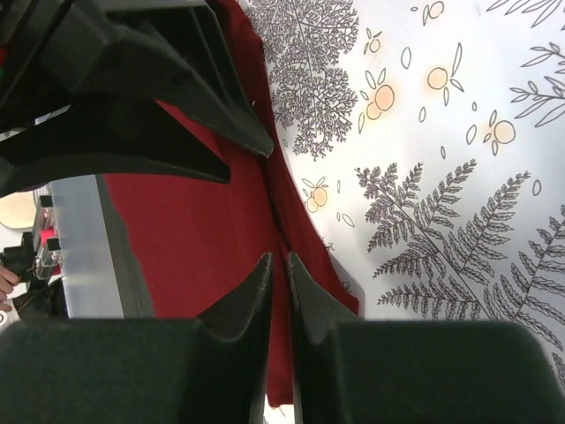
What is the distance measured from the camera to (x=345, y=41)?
0.549ft

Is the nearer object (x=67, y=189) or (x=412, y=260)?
(x=412, y=260)

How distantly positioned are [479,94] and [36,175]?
0.162m

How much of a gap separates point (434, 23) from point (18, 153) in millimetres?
157

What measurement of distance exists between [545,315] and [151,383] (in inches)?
5.28

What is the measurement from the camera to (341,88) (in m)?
0.172

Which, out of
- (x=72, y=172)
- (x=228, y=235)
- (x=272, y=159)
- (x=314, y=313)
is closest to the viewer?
(x=314, y=313)

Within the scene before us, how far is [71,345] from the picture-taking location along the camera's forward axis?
0.107ft

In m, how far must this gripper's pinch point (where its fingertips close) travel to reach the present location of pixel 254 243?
0.059

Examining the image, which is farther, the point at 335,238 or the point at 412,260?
the point at 335,238

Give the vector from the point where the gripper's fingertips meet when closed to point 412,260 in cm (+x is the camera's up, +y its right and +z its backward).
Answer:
(0.0, 5.8, -0.2)

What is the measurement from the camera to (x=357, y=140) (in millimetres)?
168

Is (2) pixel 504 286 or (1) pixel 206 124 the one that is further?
(1) pixel 206 124

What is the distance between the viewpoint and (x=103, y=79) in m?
0.101

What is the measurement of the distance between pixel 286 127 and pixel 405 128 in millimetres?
76

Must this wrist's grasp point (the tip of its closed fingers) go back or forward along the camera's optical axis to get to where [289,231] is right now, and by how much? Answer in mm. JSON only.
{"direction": "forward", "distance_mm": 55}

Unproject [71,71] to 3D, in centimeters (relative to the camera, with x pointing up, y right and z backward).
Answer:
(3.9, -5.8, -9.4)

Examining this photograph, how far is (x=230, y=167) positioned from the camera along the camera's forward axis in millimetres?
206

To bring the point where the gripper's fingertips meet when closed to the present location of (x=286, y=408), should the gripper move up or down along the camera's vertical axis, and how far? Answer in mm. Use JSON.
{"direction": "down", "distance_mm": 107}

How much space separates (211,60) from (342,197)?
90 mm

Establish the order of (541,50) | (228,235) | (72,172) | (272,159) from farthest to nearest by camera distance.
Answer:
(228,235) → (272,159) → (72,172) → (541,50)

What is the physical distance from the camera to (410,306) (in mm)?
154

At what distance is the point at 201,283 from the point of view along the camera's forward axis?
0.861 feet

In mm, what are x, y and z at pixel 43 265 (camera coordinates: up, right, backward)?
(-127, -614, -881)

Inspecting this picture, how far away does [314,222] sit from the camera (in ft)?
0.632

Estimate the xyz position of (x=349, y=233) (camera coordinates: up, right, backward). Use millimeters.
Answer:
(-9, 34, -176)

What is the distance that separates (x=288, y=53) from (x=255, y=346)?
0.545 feet
